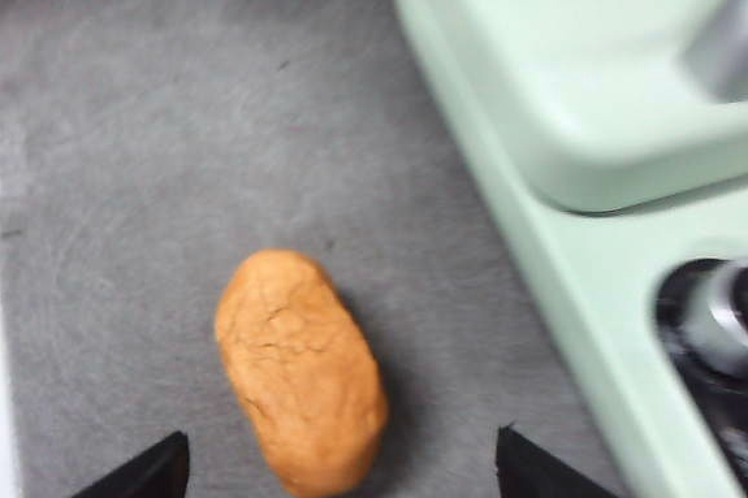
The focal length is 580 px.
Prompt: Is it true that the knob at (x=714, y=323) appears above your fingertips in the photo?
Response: Yes.

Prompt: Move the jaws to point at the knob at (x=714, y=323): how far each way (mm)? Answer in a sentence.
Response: Aiming the tool tip at the knob at (x=714, y=323) without moving forward requires 109 millimeters right and 5 millimeters up.

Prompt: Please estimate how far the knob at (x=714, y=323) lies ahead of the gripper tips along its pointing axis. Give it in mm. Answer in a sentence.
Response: Counting only the direction the gripper points, the knob at (x=714, y=323) is ahead of the jaw tips by 57 millimeters.

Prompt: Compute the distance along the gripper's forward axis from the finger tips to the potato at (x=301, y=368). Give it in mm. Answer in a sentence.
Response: The axial distance from the jaws to the potato at (x=301, y=368) is 72 millimeters.

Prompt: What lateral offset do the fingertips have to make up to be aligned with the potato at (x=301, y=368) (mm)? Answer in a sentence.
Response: The off-center distance of the potato at (x=301, y=368) from the gripper centerline is 15 millimeters left.

